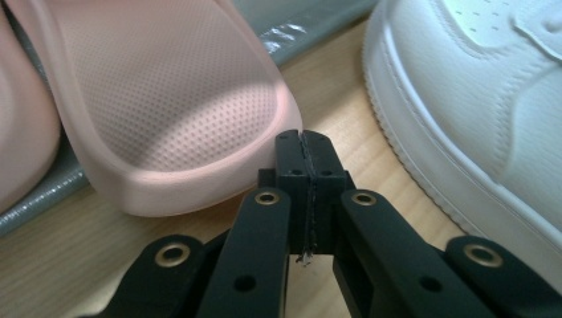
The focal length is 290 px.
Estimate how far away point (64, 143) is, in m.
0.12
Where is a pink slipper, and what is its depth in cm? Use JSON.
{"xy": [176, 105], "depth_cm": 10.8}
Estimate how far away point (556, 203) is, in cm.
9.9
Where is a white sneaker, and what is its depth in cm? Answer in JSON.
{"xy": [463, 56], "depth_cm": 11.8}
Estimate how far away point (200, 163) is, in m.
0.10
